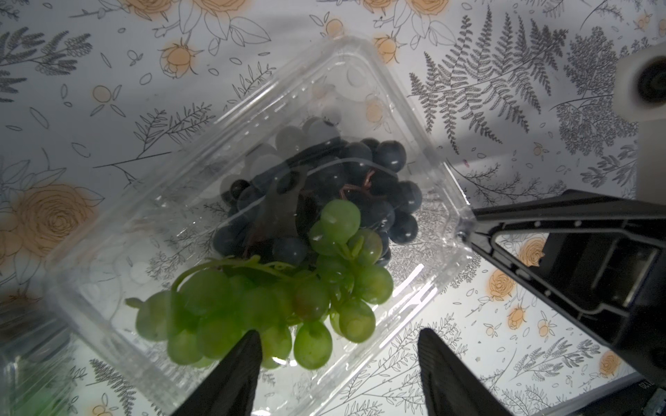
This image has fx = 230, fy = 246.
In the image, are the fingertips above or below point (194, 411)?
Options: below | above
above

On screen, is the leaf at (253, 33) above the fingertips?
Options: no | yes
yes

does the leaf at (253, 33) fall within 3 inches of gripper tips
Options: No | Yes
No

